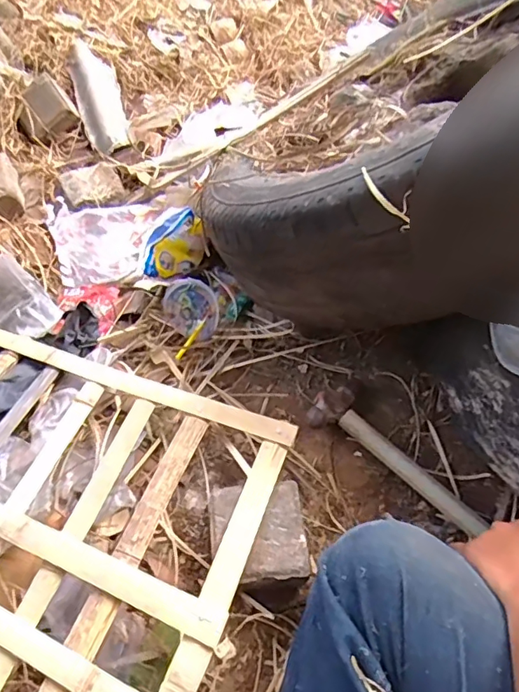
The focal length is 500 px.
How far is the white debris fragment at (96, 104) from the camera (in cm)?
98.9
